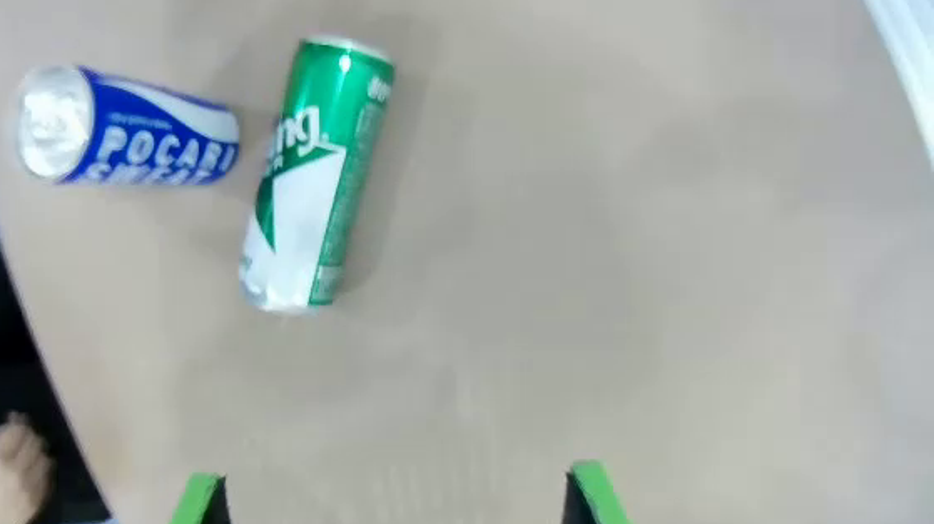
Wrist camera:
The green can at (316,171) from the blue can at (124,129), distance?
About 91 mm.

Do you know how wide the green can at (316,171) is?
About 47 mm.

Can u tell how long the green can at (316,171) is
About 135 mm.

